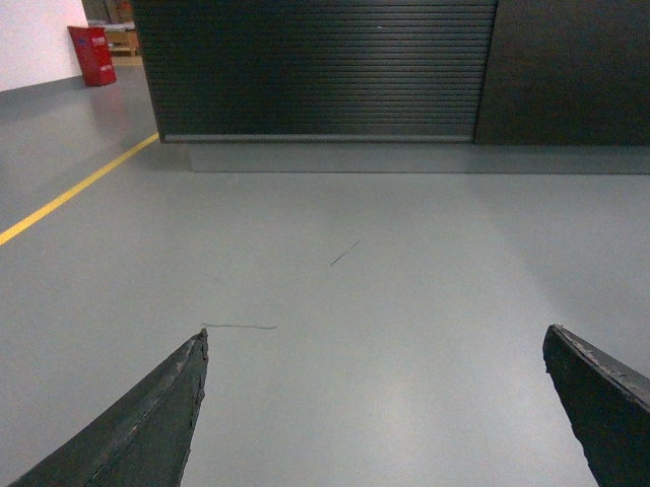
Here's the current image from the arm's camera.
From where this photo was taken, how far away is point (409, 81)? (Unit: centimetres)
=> 158.5 cm.
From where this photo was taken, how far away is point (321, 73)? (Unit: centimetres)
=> 158.1 cm.
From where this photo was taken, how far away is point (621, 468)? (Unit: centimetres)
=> 7.4 cm.
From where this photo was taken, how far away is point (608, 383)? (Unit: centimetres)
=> 8.1 cm.
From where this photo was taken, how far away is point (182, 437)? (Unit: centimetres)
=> 9.0 cm.
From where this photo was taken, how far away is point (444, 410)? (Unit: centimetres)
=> 76.5 cm.
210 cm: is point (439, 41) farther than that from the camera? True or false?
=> False.
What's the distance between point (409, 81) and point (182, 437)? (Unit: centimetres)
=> 168.8 cm.
